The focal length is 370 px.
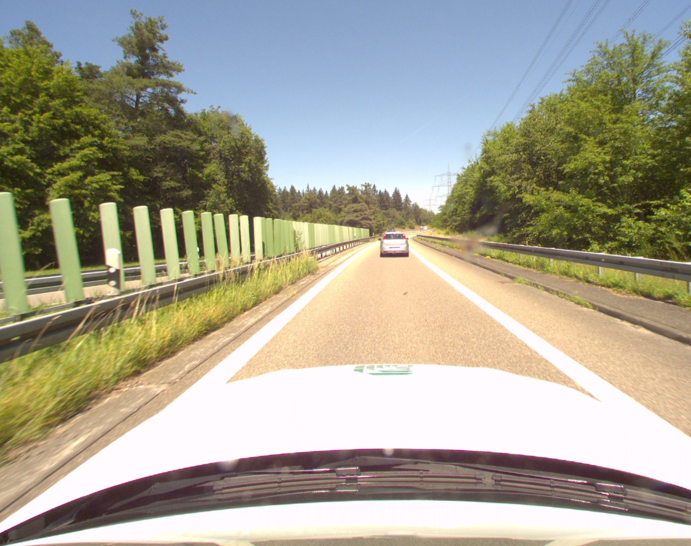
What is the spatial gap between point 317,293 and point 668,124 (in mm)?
16585

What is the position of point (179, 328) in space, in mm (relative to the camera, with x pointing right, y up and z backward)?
(-2151, -683, -5170)

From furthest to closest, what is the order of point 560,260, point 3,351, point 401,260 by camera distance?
1. point 401,260
2. point 560,260
3. point 3,351

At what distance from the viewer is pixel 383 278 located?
11.6 m

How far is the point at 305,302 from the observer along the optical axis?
26.2 ft

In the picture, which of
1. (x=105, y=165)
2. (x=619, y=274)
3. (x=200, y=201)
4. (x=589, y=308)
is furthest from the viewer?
(x=200, y=201)

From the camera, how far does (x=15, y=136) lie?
2311 cm

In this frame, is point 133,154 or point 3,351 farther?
point 133,154

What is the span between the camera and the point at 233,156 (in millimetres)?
33383

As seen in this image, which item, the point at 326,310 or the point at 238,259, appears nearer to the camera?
the point at 326,310

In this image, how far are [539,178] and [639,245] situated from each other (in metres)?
9.51

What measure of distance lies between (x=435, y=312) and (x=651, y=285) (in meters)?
4.31

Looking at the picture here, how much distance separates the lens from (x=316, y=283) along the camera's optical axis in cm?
1061

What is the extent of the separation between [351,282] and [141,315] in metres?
6.12

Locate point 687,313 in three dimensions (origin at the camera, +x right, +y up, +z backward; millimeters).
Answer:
(5191, -623, -5236)

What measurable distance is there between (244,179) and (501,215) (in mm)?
25260

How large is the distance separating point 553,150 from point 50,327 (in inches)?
913

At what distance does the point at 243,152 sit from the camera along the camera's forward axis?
111 ft

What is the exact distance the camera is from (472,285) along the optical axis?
9655 millimetres

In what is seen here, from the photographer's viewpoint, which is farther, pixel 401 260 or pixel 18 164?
pixel 18 164

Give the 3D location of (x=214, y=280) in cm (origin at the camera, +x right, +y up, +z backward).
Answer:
(-248, -11, -739)

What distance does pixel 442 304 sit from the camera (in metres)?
7.43

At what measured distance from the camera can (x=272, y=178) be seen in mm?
39845
